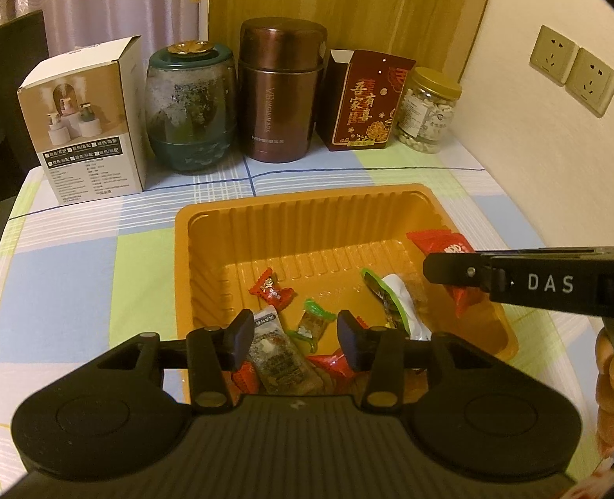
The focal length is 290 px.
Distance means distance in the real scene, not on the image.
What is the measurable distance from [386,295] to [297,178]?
0.209 meters

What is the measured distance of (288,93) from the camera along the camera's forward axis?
0.329 meters

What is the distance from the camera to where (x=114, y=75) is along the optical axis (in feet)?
0.669

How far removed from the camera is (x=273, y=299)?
0.861 feet

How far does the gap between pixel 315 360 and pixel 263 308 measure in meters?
0.077

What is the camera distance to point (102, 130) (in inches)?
9.57

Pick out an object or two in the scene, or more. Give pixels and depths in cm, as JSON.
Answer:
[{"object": "brownish wrapped bar", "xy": [273, 357], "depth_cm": 22.0}, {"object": "green-wrapped candy", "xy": [310, 328], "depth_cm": 24.8}]

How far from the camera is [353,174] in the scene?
1.355 feet

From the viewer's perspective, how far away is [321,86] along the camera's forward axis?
0.387m

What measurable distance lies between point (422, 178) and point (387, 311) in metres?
0.265

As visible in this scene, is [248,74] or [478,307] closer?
[478,307]

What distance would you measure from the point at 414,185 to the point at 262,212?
0.562ft

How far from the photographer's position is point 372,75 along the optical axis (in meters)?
0.344

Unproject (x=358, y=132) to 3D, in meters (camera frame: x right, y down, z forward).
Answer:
(0.081, -0.179, 0.423)

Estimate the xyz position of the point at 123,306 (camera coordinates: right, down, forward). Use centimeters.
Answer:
(-17.8, 5.6, 24.0)

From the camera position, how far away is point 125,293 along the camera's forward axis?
0.249 meters

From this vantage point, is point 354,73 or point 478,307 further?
point 354,73

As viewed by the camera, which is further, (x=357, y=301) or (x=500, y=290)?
(x=357, y=301)
